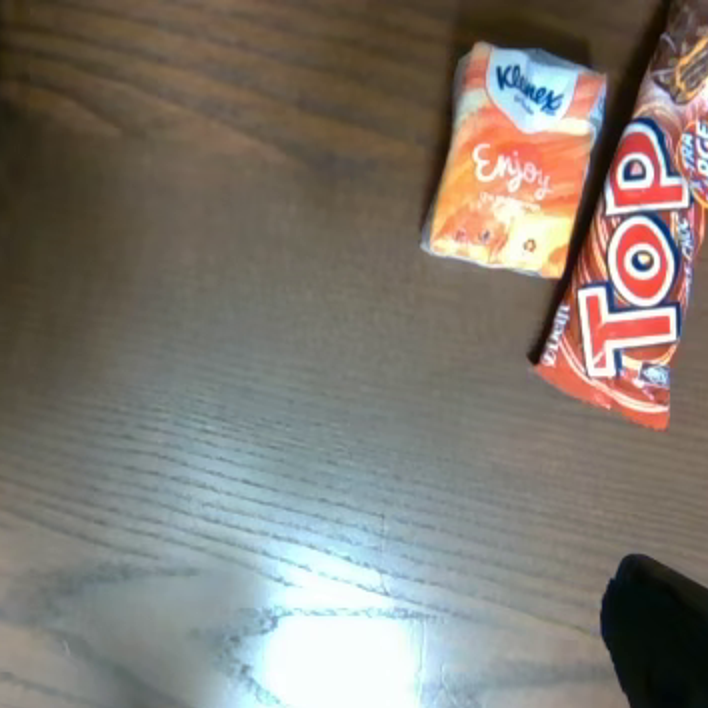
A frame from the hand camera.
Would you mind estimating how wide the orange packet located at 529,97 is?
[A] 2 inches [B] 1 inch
A
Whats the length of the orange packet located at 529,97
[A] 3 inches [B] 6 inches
A
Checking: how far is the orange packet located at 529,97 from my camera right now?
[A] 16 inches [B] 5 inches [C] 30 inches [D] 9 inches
D
